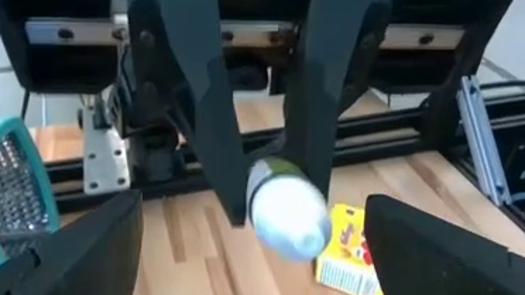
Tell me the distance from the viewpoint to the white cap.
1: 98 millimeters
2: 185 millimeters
1

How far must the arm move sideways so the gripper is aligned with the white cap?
Right 6 millimeters

